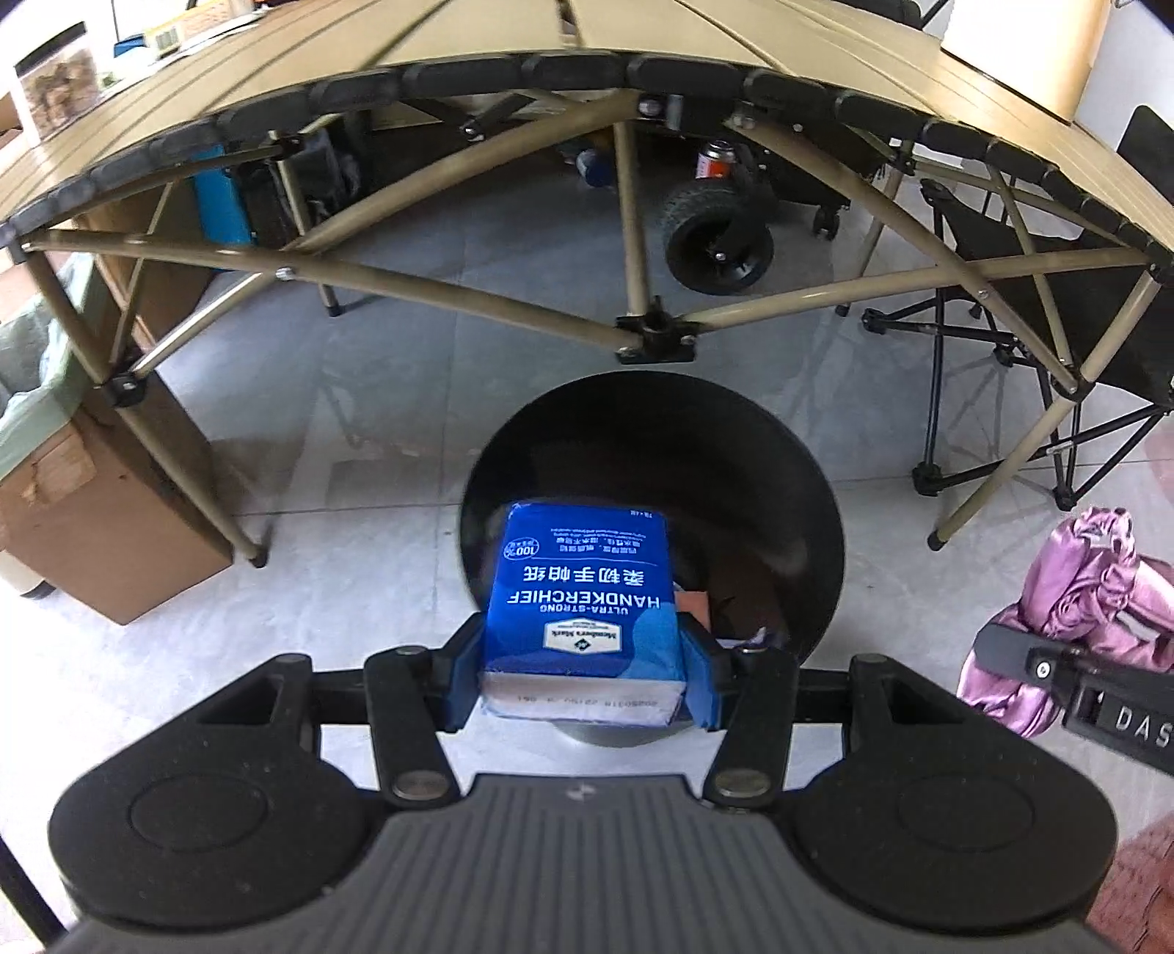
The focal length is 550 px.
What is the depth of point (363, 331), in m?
0.754
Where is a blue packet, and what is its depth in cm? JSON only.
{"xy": [580, 621], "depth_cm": 13.5}
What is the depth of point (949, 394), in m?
0.738
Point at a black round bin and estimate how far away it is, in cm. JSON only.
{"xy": [756, 531], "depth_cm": 39.1}
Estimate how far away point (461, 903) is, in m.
0.040
